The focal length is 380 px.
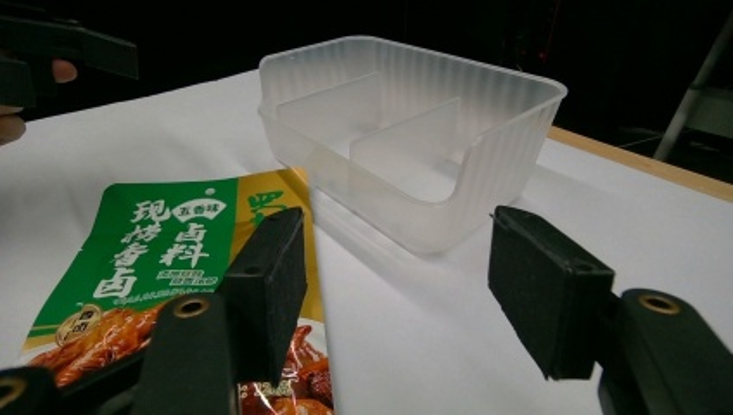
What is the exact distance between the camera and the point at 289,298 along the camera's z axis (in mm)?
81

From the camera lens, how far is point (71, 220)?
11.73 inches

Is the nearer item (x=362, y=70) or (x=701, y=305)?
(x=701, y=305)

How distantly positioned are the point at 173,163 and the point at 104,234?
111 millimetres

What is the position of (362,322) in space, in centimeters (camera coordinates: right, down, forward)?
(-0.2, 6.8, 22.1)

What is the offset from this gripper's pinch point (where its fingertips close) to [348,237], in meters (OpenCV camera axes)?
(-0.022, 0.016, 0.167)

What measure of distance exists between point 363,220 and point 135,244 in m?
0.17

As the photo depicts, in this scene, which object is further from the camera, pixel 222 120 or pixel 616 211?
pixel 222 120

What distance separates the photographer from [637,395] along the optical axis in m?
0.06

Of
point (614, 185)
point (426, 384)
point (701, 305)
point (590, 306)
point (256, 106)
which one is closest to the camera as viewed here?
point (590, 306)

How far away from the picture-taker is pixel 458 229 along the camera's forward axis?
0.833 ft

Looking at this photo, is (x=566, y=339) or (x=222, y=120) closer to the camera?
(x=566, y=339)

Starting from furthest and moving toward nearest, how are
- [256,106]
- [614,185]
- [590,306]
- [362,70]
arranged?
1. [256,106]
2. [362,70]
3. [614,185]
4. [590,306]

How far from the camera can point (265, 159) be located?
37.0 cm

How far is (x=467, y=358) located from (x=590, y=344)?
0.462 feet

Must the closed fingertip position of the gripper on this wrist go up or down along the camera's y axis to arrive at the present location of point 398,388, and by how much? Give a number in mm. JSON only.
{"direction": "down", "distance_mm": 85}

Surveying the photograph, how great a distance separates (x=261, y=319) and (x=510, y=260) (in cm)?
5.9

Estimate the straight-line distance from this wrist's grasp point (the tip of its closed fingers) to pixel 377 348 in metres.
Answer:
0.12

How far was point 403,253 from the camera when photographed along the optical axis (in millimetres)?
265

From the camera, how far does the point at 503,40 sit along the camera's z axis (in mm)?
1776

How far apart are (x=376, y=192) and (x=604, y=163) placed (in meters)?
0.24

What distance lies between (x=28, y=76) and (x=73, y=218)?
14.2 cm

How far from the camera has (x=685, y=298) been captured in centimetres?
23.1

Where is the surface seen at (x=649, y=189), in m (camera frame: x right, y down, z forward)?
(0.244, -0.015, 0.321)

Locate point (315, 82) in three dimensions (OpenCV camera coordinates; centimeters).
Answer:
(-5.1, -12.6, 38.0)

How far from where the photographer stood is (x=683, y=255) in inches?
10.23

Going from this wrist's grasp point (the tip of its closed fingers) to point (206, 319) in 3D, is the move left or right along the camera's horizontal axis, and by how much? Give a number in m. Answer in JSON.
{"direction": "left", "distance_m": 0.035}
